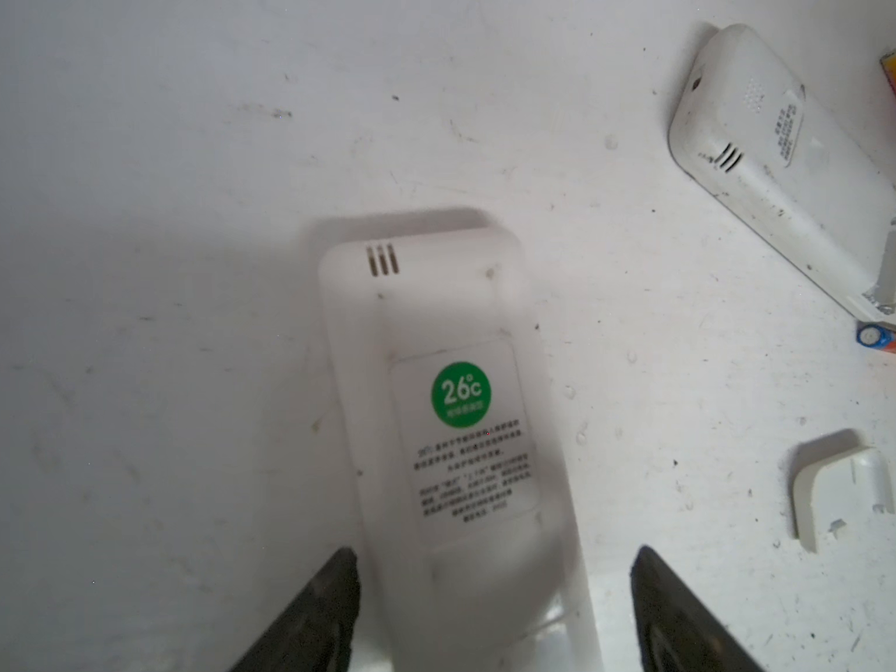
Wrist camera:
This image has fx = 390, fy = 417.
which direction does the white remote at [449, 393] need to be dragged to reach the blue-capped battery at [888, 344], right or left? right
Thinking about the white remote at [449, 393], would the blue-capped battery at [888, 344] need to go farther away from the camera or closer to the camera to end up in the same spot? closer
